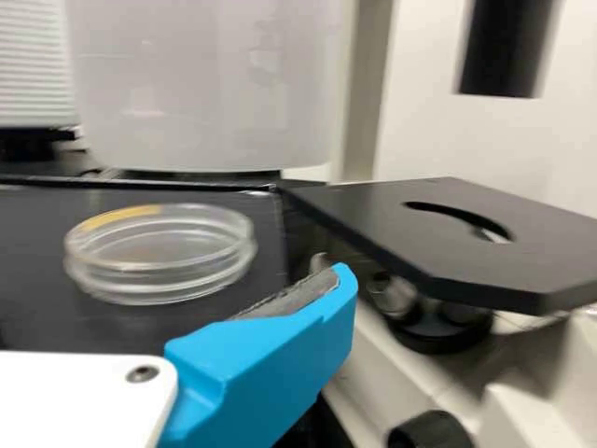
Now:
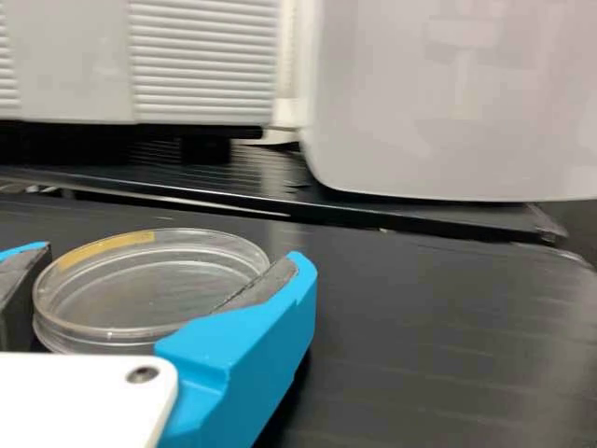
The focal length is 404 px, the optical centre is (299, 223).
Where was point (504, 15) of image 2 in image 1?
[191, 25]
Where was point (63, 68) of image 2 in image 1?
out of view
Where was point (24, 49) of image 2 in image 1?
out of view
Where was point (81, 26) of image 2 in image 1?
out of view
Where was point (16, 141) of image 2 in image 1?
out of view
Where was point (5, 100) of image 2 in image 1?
out of view
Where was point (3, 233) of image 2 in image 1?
out of view
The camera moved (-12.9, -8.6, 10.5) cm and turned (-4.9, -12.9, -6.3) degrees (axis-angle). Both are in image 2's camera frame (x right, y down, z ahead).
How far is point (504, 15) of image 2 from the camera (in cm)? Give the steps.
Match in image 1: (191, 25)
Lens distortion: small
Without the rotation = (191, 25) rotated by (4.9, 12.9, 6.3) degrees = (306, -19)
Shift in x = 306 - 504 = -198 px
Pixels from centre = 306 - 299 = 7 px
Depth = (focal length × move right - pixels from centre × move ahead) / shift = (404 × (-12.9) - 7 × 10.5) / (-198) = (-5211.6 - 73.5) / (-198) = -5285.1 / (-198) = 26.7 cm
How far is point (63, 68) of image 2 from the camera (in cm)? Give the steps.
Match in image 1: out of view, so can't triangulate
Depth ≈ 34.1 cm
